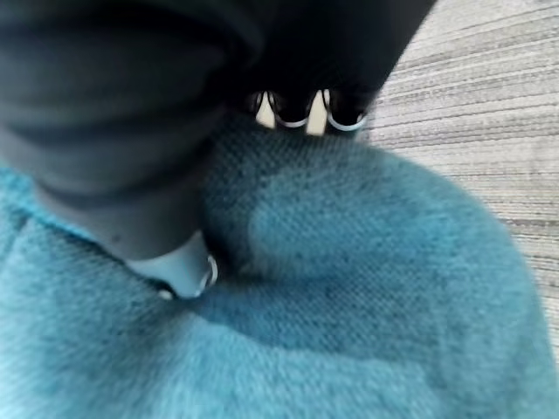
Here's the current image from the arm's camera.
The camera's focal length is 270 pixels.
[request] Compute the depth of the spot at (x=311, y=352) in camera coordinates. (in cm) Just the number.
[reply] 8.1
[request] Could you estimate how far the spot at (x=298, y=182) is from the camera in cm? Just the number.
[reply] 8.2
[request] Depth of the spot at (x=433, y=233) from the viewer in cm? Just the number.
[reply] 8.5
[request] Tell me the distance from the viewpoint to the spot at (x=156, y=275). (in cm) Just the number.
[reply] 8.0
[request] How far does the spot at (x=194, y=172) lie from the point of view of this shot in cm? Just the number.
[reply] 6.6
